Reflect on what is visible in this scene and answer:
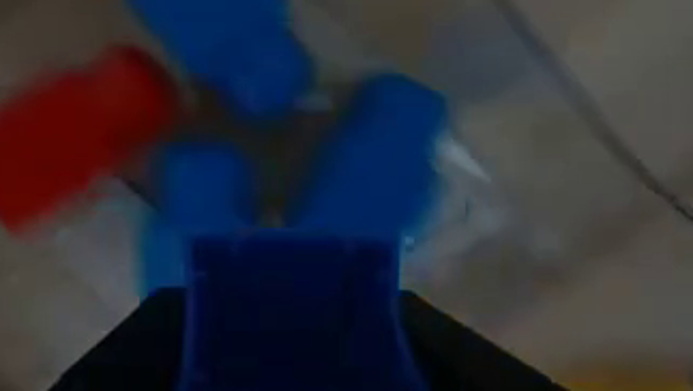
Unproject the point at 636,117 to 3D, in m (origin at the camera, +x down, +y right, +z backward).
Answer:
(-0.025, 0.091, -0.240)

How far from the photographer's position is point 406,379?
3.53 inches

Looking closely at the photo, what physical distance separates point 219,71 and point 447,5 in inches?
3.15

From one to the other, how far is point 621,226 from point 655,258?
0.055ft

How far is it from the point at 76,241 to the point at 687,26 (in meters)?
0.207

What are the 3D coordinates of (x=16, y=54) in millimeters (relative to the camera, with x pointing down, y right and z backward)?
(-45, -105, -208)

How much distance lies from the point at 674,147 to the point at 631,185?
1.8cm

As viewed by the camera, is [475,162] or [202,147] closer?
[202,147]

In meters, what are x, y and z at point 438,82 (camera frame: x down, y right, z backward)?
(-0.036, 0.028, -0.229)

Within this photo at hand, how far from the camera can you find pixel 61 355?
22.8 cm

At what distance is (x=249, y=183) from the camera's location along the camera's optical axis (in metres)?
0.200

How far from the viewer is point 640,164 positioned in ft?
0.798

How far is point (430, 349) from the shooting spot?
87mm

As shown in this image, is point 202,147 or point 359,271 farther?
point 202,147

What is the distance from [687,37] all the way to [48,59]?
0.661ft

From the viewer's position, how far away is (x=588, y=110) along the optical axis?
237 mm

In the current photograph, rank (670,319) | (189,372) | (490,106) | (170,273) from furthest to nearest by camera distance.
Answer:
(670,319) → (490,106) → (170,273) → (189,372)

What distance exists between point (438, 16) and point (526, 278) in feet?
0.300

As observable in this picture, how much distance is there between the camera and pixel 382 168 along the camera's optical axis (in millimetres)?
196

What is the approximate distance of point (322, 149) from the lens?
0.198m

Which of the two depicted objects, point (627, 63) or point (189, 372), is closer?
point (189, 372)

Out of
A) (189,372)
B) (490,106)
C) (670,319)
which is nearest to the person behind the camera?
(189,372)

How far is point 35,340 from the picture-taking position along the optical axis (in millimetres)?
225
